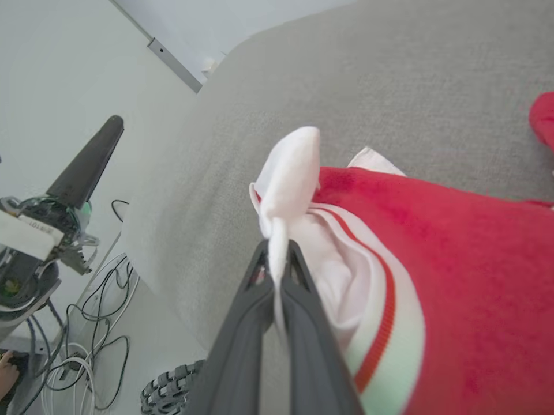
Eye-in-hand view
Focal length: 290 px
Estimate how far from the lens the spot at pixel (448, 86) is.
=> 0.20 m
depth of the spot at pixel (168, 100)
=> 1.10 m
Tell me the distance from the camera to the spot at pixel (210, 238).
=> 0.29 m
